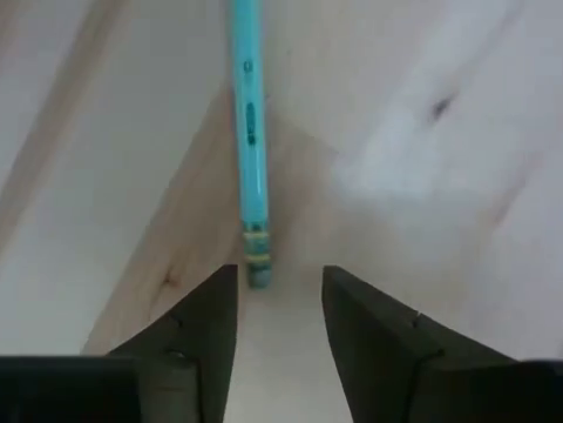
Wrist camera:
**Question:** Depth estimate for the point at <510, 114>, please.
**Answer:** The distance between the lens and the point at <510, 114> is 4.5 in.

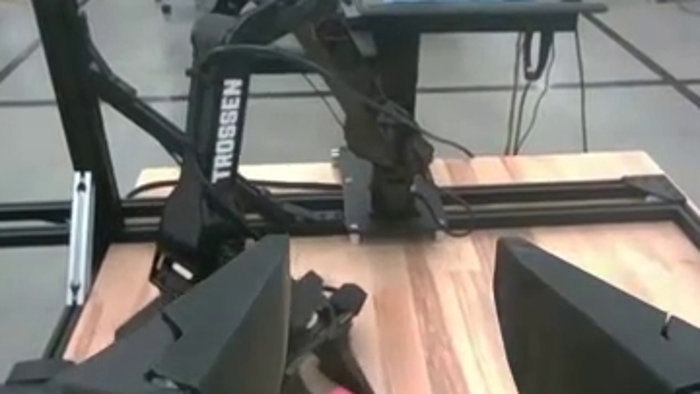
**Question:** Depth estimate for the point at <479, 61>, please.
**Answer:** The distance between the lens and the point at <479, 61> is 139.4 in.

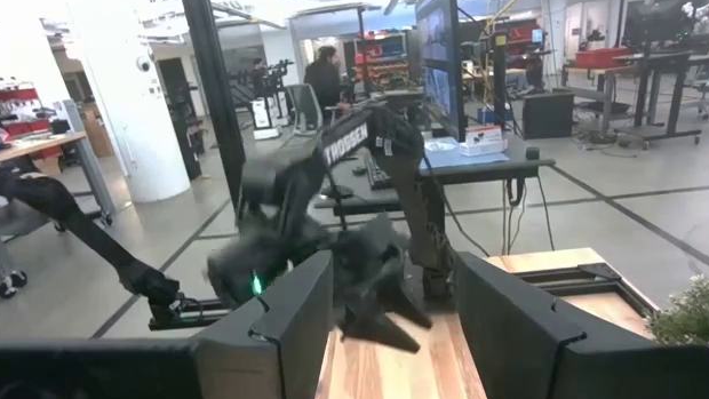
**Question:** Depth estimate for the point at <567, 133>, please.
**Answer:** The distance between the lens and the point at <567, 133> is 188.5 in.

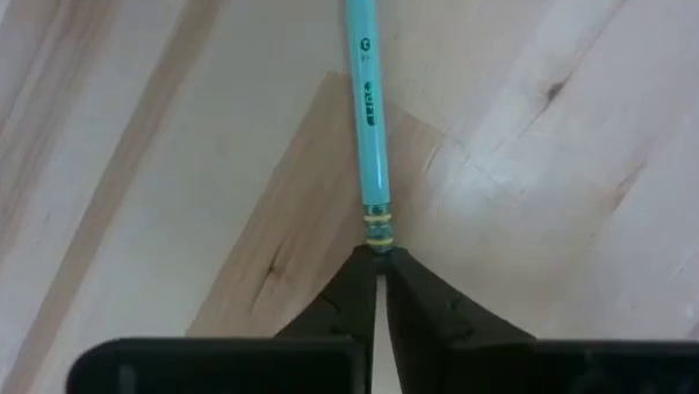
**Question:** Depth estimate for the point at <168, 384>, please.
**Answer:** The distance between the lens and the point at <168, 384> is 1.4 in.

